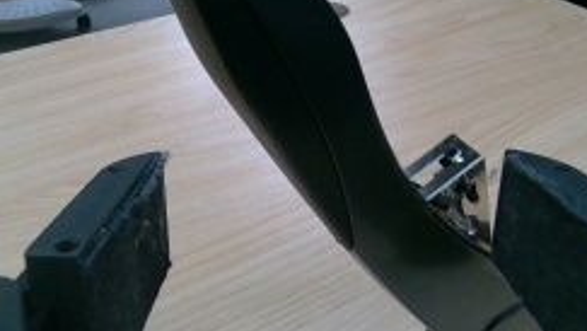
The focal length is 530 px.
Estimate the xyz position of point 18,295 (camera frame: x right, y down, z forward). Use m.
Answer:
(-0.035, 0.017, 0.066)

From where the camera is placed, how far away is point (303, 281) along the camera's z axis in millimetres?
298

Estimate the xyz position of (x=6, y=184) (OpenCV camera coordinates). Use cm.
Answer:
(-20.1, 1.3, 35.9)

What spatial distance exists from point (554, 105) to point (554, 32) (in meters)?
0.148

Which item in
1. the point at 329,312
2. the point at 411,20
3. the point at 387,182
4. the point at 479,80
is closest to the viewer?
the point at 387,182

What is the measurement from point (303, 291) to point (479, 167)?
0.547ft

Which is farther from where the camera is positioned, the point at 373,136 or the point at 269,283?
the point at 269,283

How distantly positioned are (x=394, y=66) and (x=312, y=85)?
0.410 meters

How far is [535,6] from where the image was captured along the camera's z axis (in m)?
0.597

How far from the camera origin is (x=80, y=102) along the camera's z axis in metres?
0.441

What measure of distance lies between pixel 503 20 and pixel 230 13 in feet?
1.807

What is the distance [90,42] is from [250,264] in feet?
1.119

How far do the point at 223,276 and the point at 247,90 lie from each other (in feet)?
0.715

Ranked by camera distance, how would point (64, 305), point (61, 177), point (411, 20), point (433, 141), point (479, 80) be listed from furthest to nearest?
point (411, 20) > point (479, 80) > point (433, 141) > point (61, 177) > point (64, 305)

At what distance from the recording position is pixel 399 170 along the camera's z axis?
120 millimetres

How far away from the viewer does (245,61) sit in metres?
0.094

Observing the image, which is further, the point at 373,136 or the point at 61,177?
the point at 61,177

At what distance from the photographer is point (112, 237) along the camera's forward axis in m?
0.076

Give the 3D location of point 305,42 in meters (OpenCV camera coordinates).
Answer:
(0.002, -0.022, 0.094)

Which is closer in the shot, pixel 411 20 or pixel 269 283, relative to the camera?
pixel 269 283

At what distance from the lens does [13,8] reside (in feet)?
5.883

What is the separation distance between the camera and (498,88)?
0.459 m

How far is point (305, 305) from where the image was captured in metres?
0.286
